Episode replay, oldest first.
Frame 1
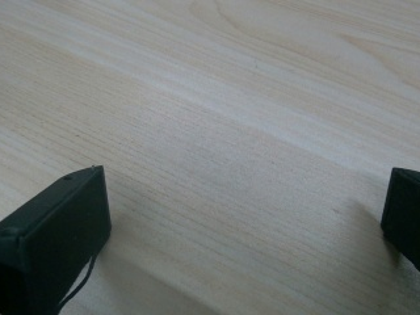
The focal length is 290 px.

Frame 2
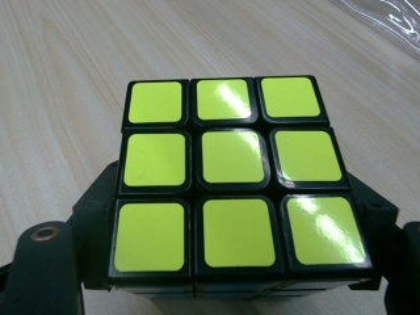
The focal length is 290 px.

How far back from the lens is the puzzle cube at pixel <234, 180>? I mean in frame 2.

6.4 cm

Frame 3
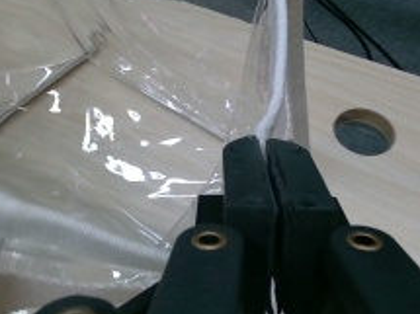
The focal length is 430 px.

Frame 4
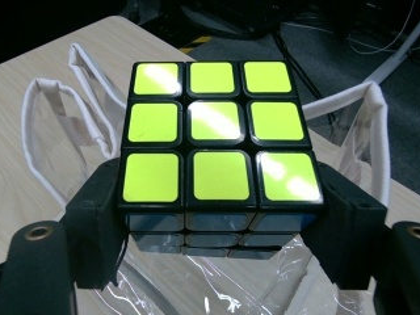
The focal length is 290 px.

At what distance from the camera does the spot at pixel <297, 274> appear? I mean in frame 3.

7.8 cm

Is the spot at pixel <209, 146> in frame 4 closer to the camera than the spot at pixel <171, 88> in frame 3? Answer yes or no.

Yes

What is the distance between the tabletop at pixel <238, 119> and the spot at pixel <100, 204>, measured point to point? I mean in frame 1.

6.4 cm

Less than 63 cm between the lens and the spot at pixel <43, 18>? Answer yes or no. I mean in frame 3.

Yes

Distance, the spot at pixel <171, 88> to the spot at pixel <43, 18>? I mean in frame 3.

18.2 cm

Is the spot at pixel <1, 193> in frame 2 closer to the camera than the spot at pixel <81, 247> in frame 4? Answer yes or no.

No

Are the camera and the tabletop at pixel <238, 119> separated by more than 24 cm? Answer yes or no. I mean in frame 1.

No

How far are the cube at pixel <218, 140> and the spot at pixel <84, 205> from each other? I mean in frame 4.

4.0 cm

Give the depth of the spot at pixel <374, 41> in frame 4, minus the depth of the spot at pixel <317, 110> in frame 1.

173.4 cm

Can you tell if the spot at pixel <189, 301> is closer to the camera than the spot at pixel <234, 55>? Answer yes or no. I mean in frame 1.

Yes

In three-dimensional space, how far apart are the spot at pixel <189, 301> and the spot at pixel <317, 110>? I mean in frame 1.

8.8 cm

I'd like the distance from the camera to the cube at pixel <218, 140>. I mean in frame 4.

8.4 cm

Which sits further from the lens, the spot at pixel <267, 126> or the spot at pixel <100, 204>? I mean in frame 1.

The spot at pixel <267, 126>

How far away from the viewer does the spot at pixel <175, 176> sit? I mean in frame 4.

7.7 cm

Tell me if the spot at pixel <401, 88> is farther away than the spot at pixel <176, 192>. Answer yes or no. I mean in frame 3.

Yes

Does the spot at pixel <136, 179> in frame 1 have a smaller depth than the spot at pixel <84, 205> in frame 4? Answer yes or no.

No

